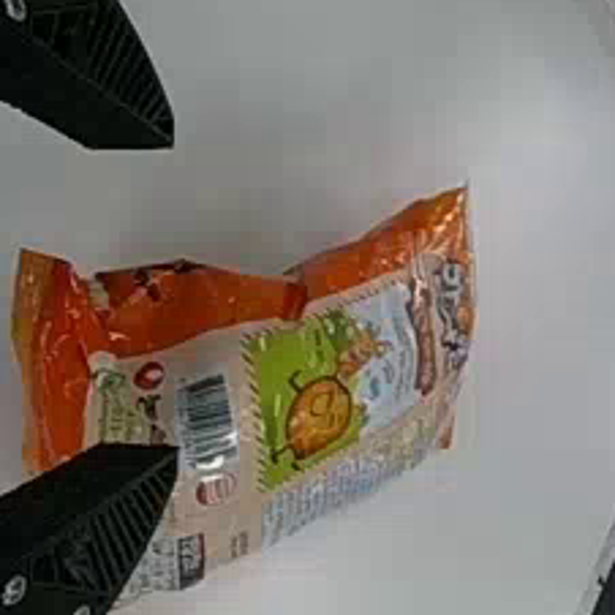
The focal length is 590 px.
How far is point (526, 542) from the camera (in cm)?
45.0
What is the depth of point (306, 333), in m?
0.238
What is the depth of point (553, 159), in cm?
42.0
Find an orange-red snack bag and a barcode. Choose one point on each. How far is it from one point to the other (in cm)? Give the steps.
Orange-red snack bag: pixel (289, 371), depth ≈ 23.5 cm
Barcode: pixel (205, 428), depth ≈ 22.1 cm
Difference across the image ≈ 3.5 cm
Depth difference = 23.5 - 22.1 = 1.4 cm
Total distance = sqrt(difference across the image^2 + depth difference^2) = sqrt(3.5^2 + 1.4^2) = 3.8 cm
